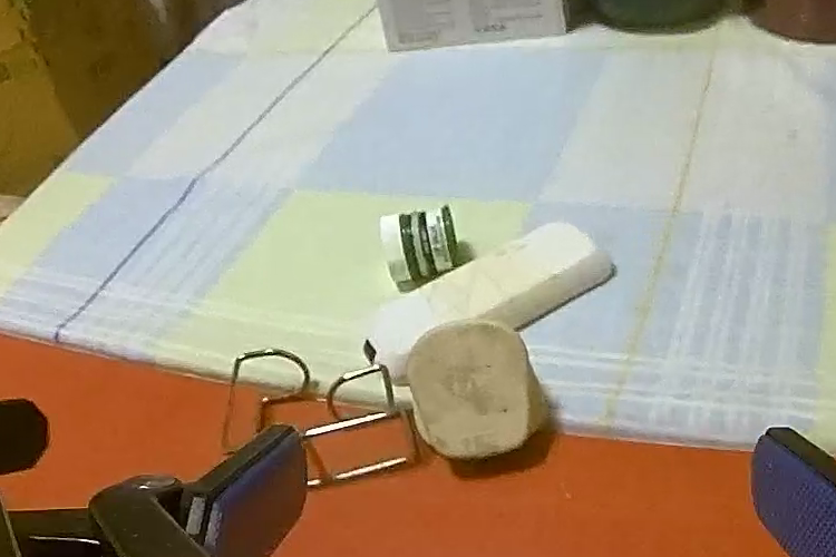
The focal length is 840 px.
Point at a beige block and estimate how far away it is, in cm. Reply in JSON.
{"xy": [475, 388], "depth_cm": 29.6}
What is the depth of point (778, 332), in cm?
33.4
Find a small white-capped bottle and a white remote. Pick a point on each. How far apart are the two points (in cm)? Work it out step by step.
Small white-capped bottle: at (425, 242), depth ≈ 37.7 cm
White remote: at (503, 287), depth ≈ 35.8 cm
Difference in the image plane ≈ 4.1 cm
Depth difference = 37.7 - 35.8 = 1.9 cm
Distance = sqrt(difference in the image plane^2 + depth difference^2) = sqrt(4.1^2 + 1.9^2) = 4.5 cm
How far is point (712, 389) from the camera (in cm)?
31.5
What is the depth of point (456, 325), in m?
0.30
